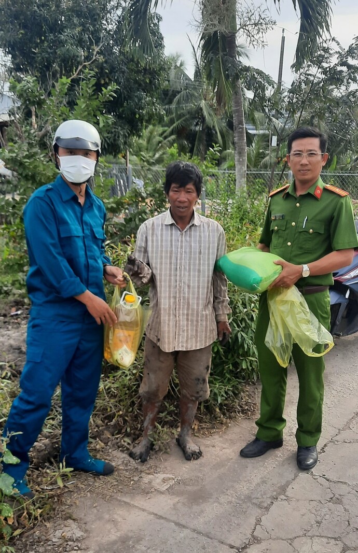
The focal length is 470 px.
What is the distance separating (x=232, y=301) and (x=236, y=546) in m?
1.87

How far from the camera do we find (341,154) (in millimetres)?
11945

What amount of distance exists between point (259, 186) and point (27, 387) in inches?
196

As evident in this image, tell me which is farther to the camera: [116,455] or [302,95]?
[302,95]

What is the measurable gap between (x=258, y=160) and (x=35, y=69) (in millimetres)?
10888

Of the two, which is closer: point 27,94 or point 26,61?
point 27,94

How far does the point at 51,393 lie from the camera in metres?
2.26

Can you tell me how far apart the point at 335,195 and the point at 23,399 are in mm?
1966

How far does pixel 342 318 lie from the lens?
13.9 ft

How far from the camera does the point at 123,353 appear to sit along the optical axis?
2439 millimetres

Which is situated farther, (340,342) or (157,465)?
(340,342)

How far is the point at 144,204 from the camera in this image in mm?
4109

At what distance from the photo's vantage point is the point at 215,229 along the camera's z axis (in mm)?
2625

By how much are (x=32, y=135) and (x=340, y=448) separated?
11.1 feet

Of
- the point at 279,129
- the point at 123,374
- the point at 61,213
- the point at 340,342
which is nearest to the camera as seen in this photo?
the point at 61,213

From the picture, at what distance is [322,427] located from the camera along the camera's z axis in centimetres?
326

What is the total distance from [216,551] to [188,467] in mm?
666

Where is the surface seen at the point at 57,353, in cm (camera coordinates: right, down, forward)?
(-58, 37, 224)

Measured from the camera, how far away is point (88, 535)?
2174mm

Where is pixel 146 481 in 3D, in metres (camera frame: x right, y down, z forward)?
(-0.18, 1.15, 2.62)

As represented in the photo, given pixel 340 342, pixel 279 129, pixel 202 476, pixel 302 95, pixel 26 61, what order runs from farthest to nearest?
pixel 26 61
pixel 279 129
pixel 302 95
pixel 340 342
pixel 202 476

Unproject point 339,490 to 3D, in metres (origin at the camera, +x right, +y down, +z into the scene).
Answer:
(0.88, 1.17, 2.56)

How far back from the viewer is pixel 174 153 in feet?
14.8
